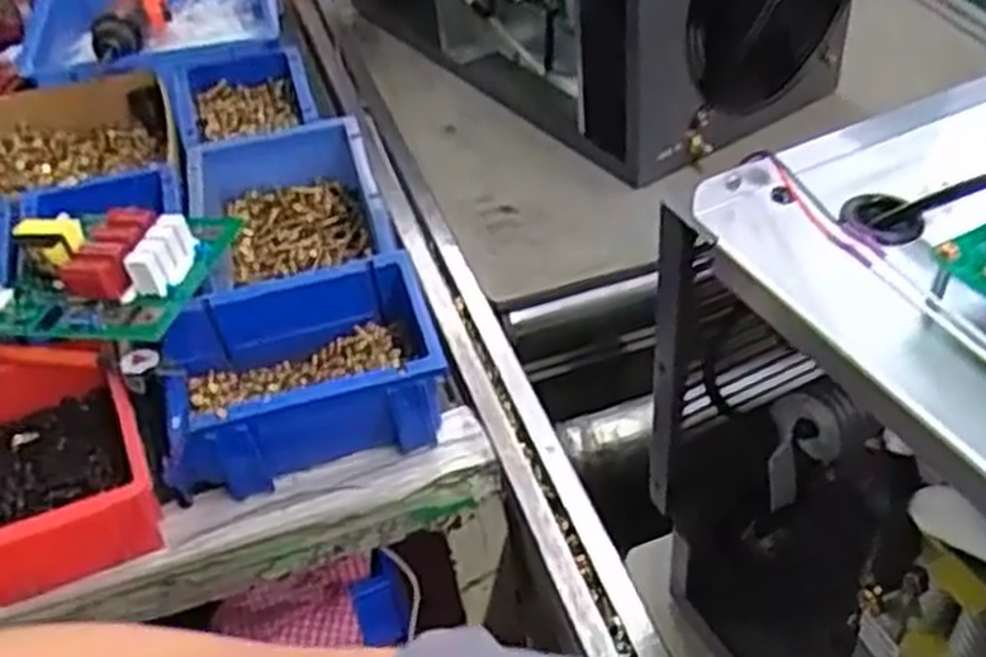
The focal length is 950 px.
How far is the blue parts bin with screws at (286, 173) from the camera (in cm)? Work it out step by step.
Edges: (191, 214), (372, 174)
True size ≈ 12.7 cm
Size in pixels = √((372 − 191)² + (214 − 174)²) = 185 px
Distance from the camera = focal length × true size ÷ size in pixels = 950 × 12.7 ÷ 185 = 65.2 cm
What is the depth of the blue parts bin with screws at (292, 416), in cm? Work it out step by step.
Edges: (164, 422), (444, 353)
True size ≈ 17.1 cm
Size in pixels = √((444 − 164)² + (422 − 353)²) = 288 px
Distance from the camera = focal length × true size ÷ size in pixels = 950 × 17.1 ÷ 288 = 56.4 cm
